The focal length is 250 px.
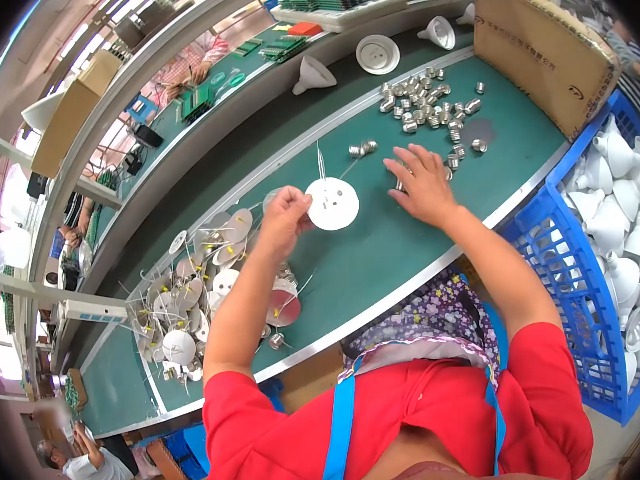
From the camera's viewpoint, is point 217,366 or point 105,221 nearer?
point 217,366

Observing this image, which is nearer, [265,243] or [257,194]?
[265,243]

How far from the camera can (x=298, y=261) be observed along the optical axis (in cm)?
46.8

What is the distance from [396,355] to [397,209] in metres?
0.268

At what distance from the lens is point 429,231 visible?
17.10 inches

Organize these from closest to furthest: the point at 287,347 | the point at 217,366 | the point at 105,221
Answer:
the point at 217,366 → the point at 287,347 → the point at 105,221

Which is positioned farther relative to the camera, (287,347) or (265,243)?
(287,347)

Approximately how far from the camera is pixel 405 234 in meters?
0.439

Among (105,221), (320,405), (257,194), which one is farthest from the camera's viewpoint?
(105,221)

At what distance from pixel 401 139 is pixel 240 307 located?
0.448m

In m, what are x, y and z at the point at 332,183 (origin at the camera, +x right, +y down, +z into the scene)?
(0.019, -0.085, 0.364)

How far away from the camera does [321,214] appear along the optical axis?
36.1 centimetres

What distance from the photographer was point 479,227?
0.303 metres

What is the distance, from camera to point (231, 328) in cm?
29.1

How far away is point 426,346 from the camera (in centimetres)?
27.5

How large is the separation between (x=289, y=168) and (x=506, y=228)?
0.547 m

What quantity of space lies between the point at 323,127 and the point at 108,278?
1011mm

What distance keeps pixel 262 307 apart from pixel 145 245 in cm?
74.5

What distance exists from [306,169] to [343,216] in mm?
231

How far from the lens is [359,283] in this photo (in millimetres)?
442

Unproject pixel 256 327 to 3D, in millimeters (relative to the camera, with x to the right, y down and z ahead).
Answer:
(-91, 123, 325)

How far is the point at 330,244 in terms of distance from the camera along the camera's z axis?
461 millimetres

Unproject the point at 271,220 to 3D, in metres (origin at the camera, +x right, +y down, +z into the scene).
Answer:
(-0.068, -0.028, 0.340)
